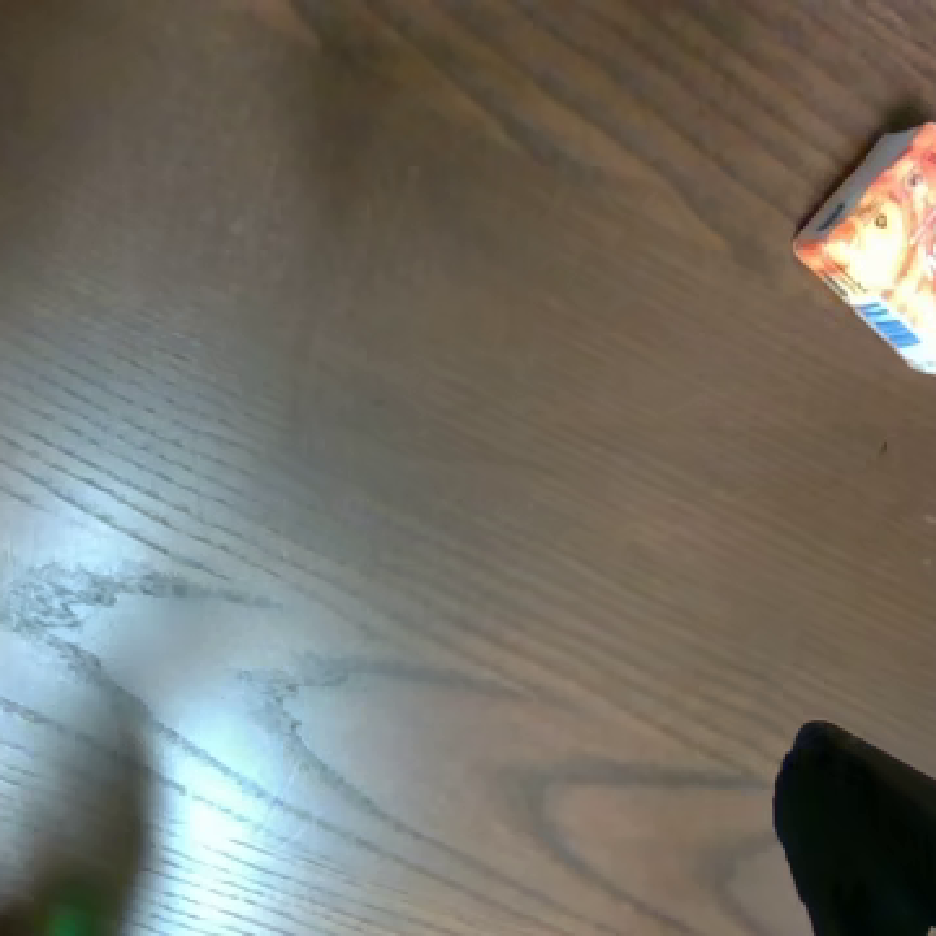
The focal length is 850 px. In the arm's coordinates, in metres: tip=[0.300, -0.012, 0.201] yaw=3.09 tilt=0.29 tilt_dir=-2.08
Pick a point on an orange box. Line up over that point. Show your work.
Orange box: at (919, 243)
Spot straight below the gripper: (292, 452)
Gap right in the picture ~ 0.206 m
Gap up in the picture ~ 0.074 m
Picture right, in the arm's axes = (cos(yaw), sin(yaw)) = (cos(3.09), sin(3.09)) = (-0.999, 0.052)
Picture up, in the arm's axes = (-sin(yaw), cos(yaw)) = (-0.052, -0.999)
Move = gap right * picture right + gap up * picture up = 0.206 * (-0.999, 0.052) + 0.074 * (-0.052, -0.999) = (-0.210, -0.063) m
Target = tip + move = (0.300, -0.012) + (-0.210, -0.063) = (0.090, -0.075) m
Length of the move = sqrt((-0.210)**2 + (-0.063)**2) = 0.219 m
Lined up already (within 0.02 m)? 0.219 >= 0.02, so no
